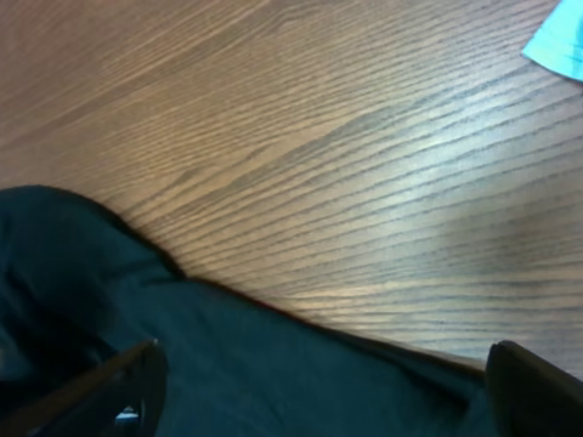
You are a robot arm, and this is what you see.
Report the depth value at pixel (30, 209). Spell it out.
seventeen inches
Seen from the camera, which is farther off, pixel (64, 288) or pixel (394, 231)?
pixel (64, 288)
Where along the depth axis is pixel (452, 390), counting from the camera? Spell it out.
ten inches
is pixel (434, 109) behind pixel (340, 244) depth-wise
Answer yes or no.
no
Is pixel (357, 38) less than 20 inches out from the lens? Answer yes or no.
yes
